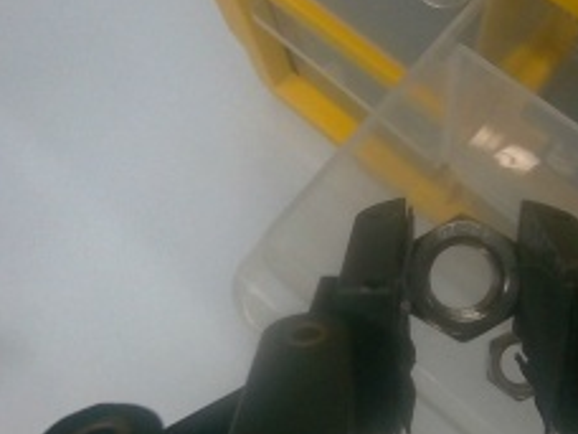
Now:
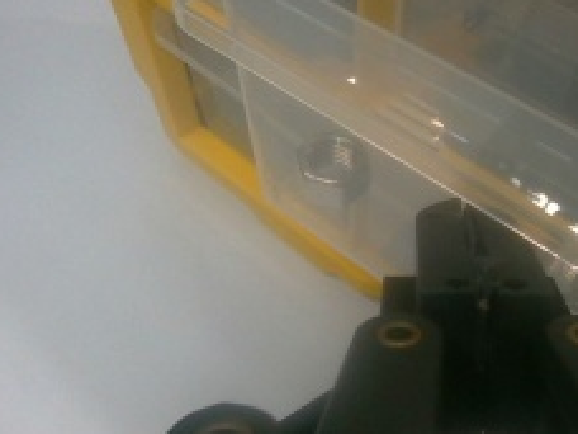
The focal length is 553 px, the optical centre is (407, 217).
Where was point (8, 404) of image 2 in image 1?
[175, 333]
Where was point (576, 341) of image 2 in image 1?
on the gripper
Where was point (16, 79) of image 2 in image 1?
[106, 15]
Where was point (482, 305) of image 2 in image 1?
moved
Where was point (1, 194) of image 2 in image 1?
[123, 142]
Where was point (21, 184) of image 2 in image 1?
[137, 131]
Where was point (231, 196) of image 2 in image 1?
[326, 138]
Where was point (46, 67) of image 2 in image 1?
out of view
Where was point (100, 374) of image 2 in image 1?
[239, 308]
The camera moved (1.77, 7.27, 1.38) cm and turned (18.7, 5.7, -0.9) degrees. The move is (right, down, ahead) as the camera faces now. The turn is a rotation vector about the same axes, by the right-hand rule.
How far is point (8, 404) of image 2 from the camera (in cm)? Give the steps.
Same point in image 1: (175, 333)
Lens distortion: small
With the camera's turn undone = (175, 333) rotated by (-18.7, -5.7, 0.9) degrees = (64, 551)
Disparity in y = 551 - 404 = 147 px
Pixels from centre = 551 - 217 = 334 px
Depth = (focal length * move down - pixels from centre * move ahead) / disparity = (553 * 7.27 - 334 * 1.38) / 147 = (4020.31 - 460.92) / 147 = 3559.39 / 147 = 24.2 cm
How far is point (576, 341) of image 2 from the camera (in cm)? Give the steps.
Same point in image 1: it moves with the camera, so can't triangulate
Depth by eye: about 7.4 cm
